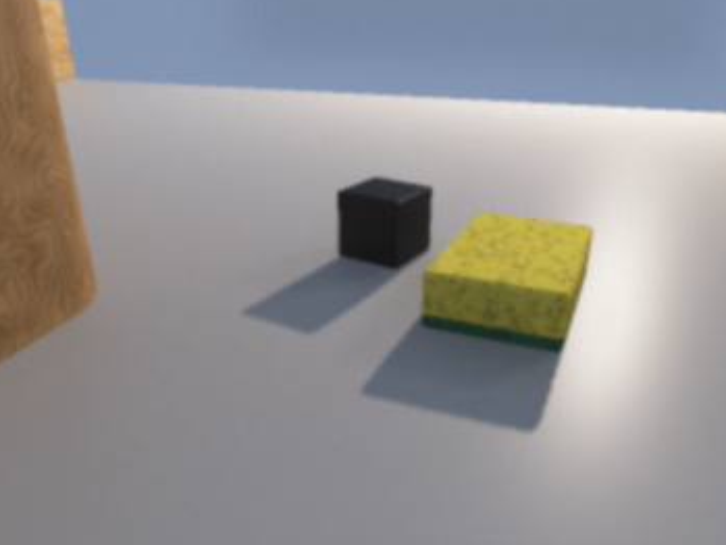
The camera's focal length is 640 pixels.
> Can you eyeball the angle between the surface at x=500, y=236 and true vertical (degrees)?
90
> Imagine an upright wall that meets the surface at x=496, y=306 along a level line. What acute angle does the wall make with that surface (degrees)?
0
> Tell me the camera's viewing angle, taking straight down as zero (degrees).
68
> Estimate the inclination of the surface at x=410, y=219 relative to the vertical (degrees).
0
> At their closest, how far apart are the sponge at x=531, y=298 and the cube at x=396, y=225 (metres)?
0.029
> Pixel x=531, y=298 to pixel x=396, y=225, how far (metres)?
0.110
